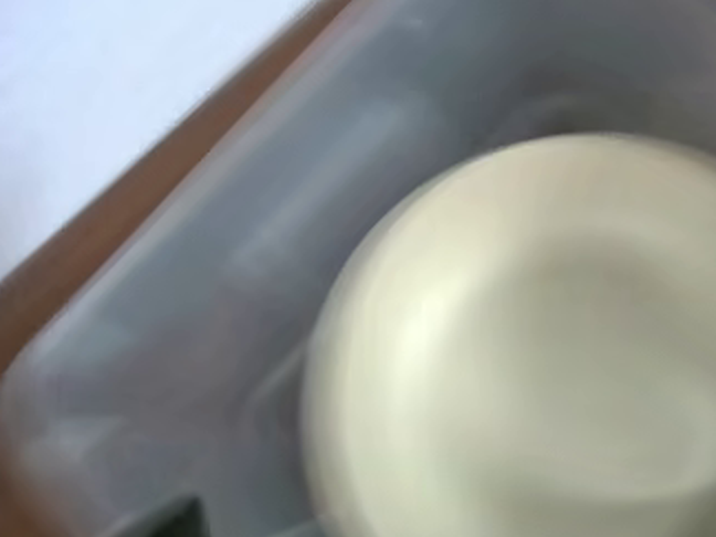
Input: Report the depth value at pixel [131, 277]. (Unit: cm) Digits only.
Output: 27.7
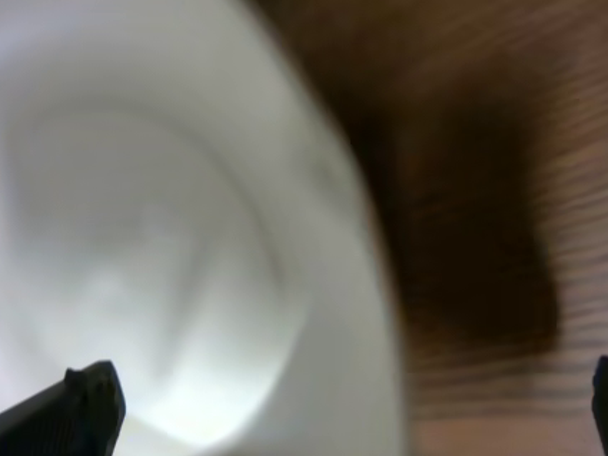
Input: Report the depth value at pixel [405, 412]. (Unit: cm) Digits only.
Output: 12.9
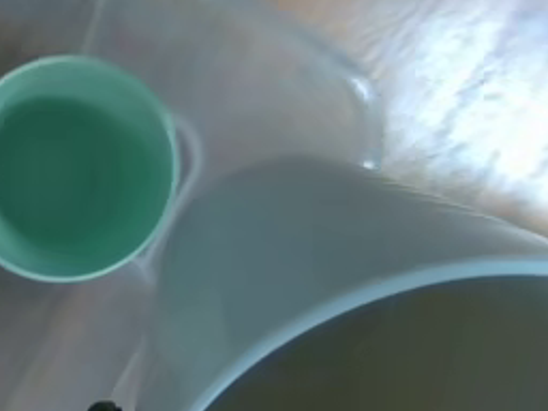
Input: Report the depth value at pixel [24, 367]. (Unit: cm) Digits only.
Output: 31.1
